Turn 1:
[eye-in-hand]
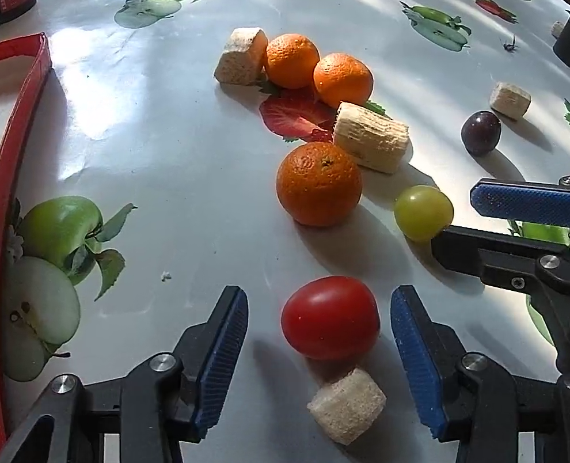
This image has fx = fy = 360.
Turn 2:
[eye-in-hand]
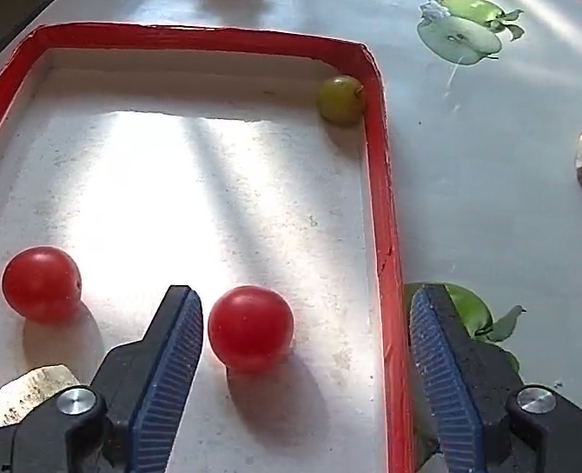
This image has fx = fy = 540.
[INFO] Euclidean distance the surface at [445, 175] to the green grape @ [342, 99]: 6.8 cm
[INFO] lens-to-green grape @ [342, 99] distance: 27.1 cm
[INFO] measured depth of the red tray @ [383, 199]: 23.2 cm
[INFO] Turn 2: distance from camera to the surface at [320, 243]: 24.2 cm
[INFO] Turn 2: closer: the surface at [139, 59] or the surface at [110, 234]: The surface at [110, 234]
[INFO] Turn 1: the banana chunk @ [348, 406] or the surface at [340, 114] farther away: The surface at [340, 114]
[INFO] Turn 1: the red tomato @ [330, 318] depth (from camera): 11.3 cm
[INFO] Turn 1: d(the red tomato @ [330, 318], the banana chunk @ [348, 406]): 3.0 cm
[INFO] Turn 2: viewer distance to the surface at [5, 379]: 19.3 cm
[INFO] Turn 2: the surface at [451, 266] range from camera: 24.2 cm
